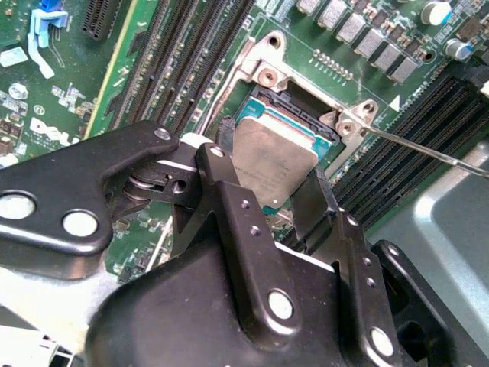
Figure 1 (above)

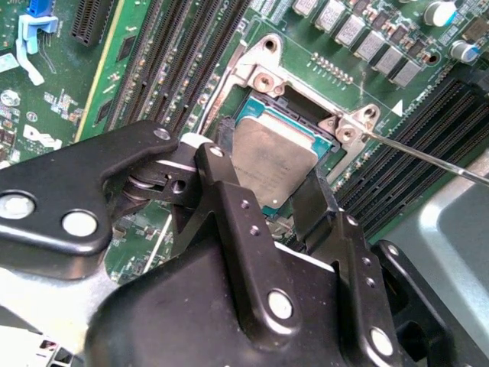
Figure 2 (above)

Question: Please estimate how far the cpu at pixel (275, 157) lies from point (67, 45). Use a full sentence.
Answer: The cpu at pixel (275, 157) and point (67, 45) are 10.4 cm apart.

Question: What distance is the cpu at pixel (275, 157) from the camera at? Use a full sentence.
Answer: In camera coordinates, the cpu at pixel (275, 157) has a depth of 14.4 cm.

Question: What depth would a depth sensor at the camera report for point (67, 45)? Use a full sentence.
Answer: The scene depth at point (67, 45) is 12.9 cm.

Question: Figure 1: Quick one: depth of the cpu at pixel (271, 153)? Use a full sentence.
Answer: The distance between the camera and the cpu at pixel (271, 153) comes out to 14.3 cm.

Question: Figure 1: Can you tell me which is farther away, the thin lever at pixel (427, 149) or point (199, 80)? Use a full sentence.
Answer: In terms of distance to the camera, between the thin lever at pixel (427, 149) and point (199, 80) the larger belongs to point (199, 80).

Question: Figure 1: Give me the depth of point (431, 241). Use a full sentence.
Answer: Along the camera's viewing axis, point (431, 241) is 16.1 cm out.

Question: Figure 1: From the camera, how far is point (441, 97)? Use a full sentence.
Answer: The estimated depth of point (441, 97) from the camera is 14.2 cm.

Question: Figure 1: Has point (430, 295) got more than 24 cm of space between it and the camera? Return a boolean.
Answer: False

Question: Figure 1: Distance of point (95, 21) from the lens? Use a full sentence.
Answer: Point (95, 21) sits 12.0 cm from the camera.

